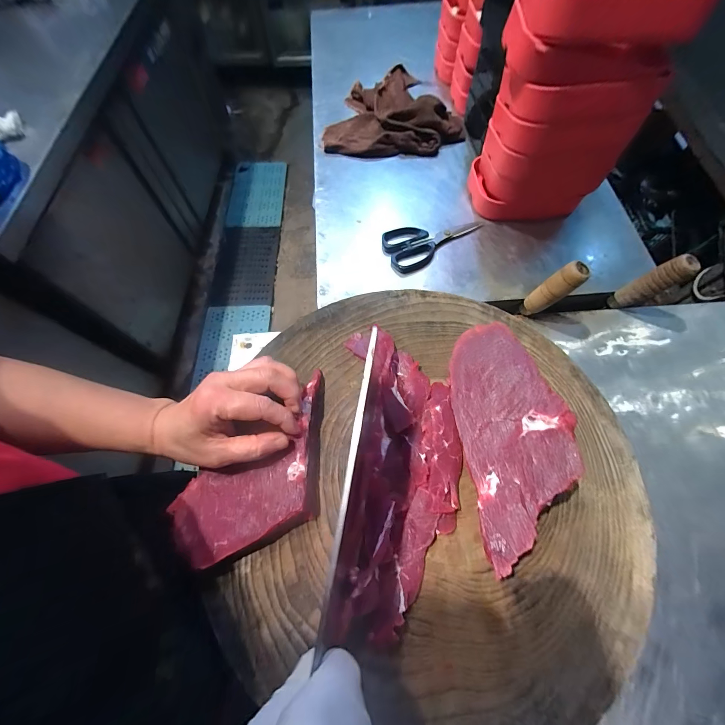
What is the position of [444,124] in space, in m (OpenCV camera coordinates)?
(0.158, -0.462, 0.594)

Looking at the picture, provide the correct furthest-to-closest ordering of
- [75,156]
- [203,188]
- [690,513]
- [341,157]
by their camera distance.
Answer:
[203,188], [75,156], [341,157], [690,513]

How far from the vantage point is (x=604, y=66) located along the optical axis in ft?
1.14

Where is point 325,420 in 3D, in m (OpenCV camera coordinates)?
(-0.038, 0.059, 0.313)

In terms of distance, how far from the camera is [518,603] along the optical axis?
0.817 ft

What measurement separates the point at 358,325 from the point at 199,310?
49.42 inches

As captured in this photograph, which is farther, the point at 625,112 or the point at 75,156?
the point at 75,156

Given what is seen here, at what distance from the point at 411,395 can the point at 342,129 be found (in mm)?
599

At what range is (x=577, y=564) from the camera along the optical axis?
258 millimetres

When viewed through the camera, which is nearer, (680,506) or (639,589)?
(639,589)

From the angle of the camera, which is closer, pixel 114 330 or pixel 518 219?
pixel 518 219

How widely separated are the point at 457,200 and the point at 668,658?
0.66m

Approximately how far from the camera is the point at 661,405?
40.8 centimetres

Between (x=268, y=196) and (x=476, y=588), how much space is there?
5.927ft

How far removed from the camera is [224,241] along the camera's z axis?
1.51 metres

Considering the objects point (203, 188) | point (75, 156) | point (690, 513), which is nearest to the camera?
point (690, 513)

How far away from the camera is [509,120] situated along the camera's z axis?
423 millimetres

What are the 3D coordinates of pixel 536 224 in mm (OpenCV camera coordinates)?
(299, -236, 526)

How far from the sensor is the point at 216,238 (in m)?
1.52

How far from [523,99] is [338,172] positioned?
319mm

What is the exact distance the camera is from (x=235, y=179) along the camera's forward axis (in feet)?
5.50

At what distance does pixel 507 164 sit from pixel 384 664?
23.53 inches

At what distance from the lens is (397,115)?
57.2 centimetres
